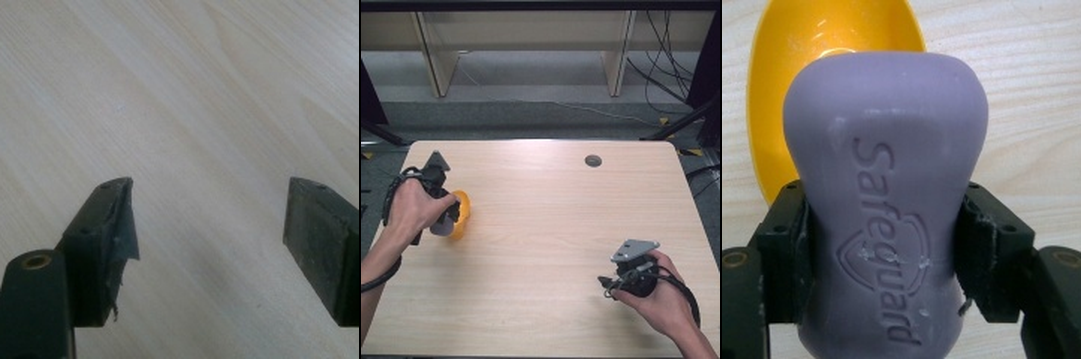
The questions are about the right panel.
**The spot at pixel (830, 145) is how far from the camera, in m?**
About 0.062m

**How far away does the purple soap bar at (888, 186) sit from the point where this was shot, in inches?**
About 2.6in

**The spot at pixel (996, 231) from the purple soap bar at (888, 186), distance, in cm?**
About 2.5cm

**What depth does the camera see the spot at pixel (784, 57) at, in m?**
About 0.131m

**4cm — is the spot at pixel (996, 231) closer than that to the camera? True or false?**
False

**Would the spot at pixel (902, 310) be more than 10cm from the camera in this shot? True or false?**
False

